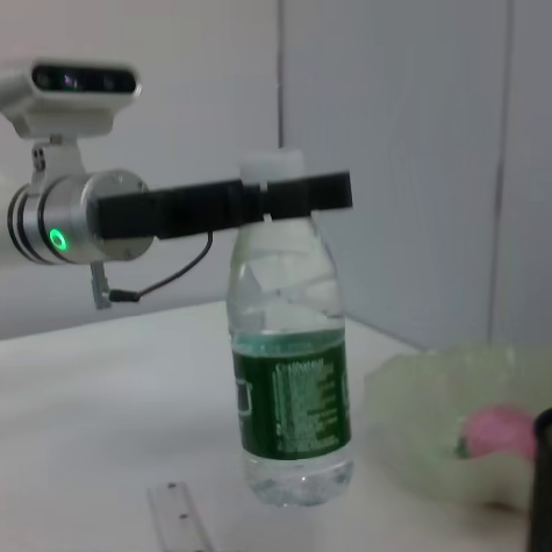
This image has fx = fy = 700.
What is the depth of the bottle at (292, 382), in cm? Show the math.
Physical size ≈ 14.9 cm
Edge pixels: (275, 221), (305, 506)
Size in pixels = sqrt((305 - 275)^2 + (506 - 221)^2) = 287 px
Distance = focal length * physical size / size in pixels = 700 * 14.9 / 287 = 36.3 cm
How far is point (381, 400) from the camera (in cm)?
55.2
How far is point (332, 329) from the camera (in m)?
0.358
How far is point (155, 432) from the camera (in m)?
0.608
